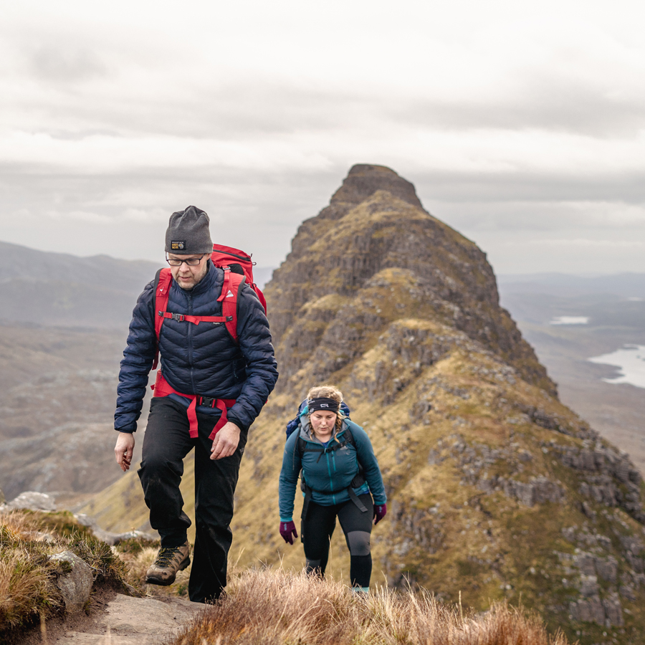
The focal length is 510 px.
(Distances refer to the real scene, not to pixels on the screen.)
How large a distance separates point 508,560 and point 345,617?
224 feet

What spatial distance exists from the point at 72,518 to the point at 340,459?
12.7m

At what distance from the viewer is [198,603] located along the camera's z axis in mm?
7438

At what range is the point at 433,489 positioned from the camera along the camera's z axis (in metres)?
77.1

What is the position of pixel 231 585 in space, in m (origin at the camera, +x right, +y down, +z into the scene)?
(-1.44, 4.15, 8.02)

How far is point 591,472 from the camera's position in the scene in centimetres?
7712

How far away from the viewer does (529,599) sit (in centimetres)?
6066

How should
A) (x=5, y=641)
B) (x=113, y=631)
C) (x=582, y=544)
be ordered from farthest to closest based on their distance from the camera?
(x=582, y=544), (x=113, y=631), (x=5, y=641)

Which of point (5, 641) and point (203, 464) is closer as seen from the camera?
point (5, 641)

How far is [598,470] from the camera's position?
7775 centimetres

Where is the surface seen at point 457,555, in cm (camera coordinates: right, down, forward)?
(1800, 3108, 6781)

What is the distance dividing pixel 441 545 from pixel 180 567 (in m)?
70.9

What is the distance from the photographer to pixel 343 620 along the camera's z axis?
6.35 meters

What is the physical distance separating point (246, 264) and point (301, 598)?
4.62m

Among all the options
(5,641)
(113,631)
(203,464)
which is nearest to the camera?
(5,641)

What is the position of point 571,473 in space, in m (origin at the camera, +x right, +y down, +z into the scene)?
(37.15, 22.50, 75.94)

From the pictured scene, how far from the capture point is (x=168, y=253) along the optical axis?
688cm

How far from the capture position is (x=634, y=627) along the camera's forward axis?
60.7m

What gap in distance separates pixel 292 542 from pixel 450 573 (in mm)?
66341

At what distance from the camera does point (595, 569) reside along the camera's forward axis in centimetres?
6438

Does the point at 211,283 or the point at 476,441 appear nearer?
the point at 211,283

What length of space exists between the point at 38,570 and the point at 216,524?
224 centimetres

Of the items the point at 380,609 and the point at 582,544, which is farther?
the point at 582,544
